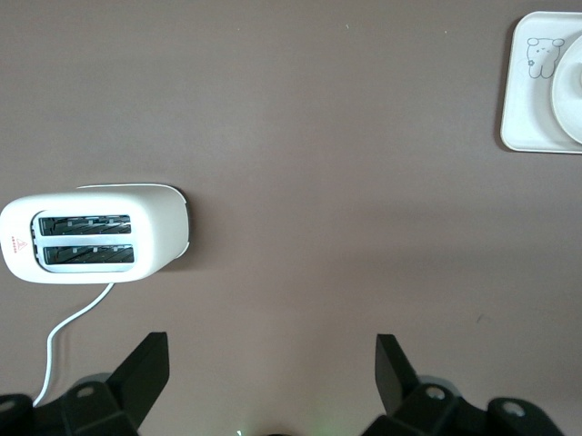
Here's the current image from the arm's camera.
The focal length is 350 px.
Q1. In the actual world, the surface at (528,314) is how far from the surface at (314,24)?
A1. About 65 cm.

Q2. Estimate depth: the surface at (102,320).
A2. About 67 cm.

Q3. What's the z-distance of the surface at (155,159) from the camera?
A3. About 62 cm.

Q4. What depth would a depth sensor at the camera report for the surface at (359,395)?
A4. About 69 cm.

Q5. What depth does the camera see the surface at (187,70) at?
A5. About 60 cm.

Q6. Please estimate how far the surface at (359,395) lies from the surface at (326,171).
A6. About 44 cm.

